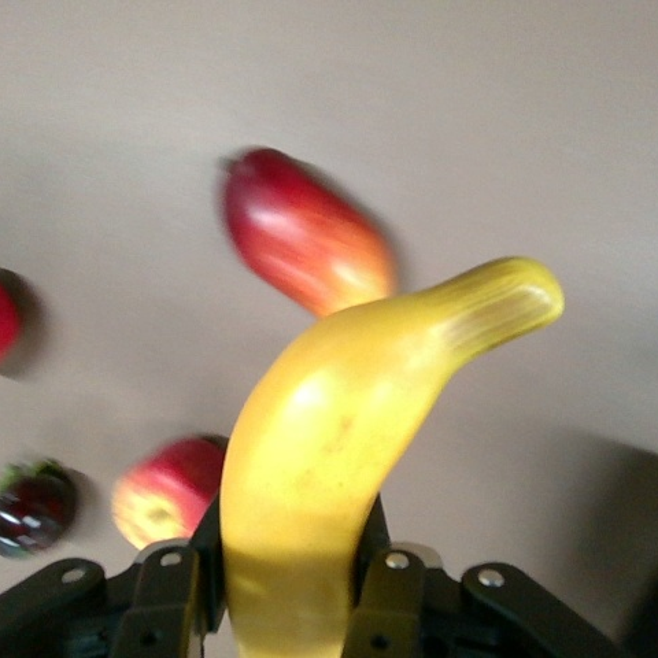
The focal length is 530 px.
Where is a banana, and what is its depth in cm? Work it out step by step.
Position in the image: (333, 414)
Opposite edges: (231, 622), (455, 277)
Size in the image = √((455 - 231)² + (622 - 277)²) = 411 px
Physical size ≈ 10.0 cm
Depth = focal length × physical size / size in the image = 530 × 10.0 / 411 = 12.9 cm
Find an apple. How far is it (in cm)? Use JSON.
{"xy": [163, 494], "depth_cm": 31.2}
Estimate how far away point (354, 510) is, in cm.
12.6
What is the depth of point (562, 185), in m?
0.296
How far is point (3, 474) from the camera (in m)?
0.412
